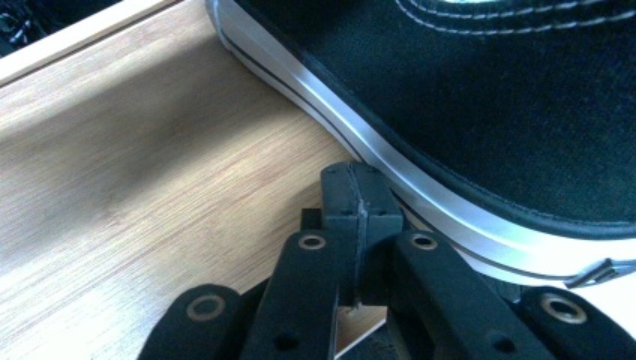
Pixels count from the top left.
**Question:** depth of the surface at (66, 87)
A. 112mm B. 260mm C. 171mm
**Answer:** C.

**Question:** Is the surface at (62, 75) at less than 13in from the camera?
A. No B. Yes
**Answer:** B.

